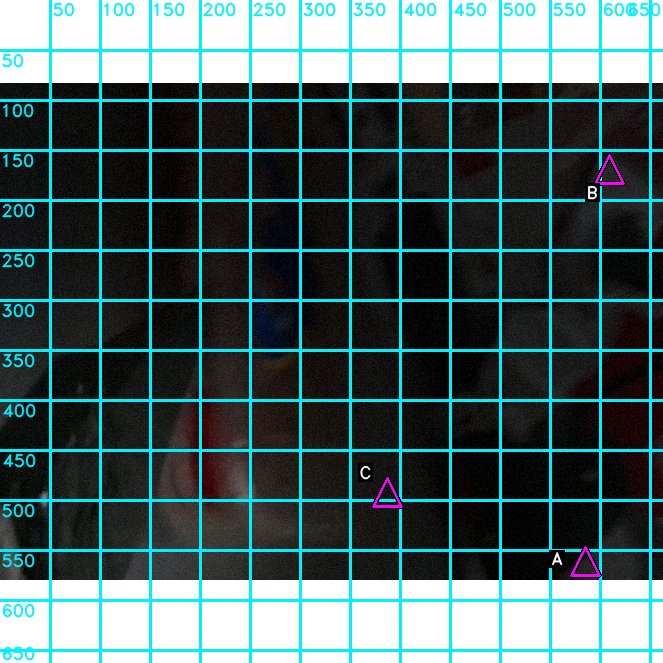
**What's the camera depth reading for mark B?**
19.5 centimeters

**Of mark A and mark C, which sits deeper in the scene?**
Mark C

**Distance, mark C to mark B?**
16.8 centimeters

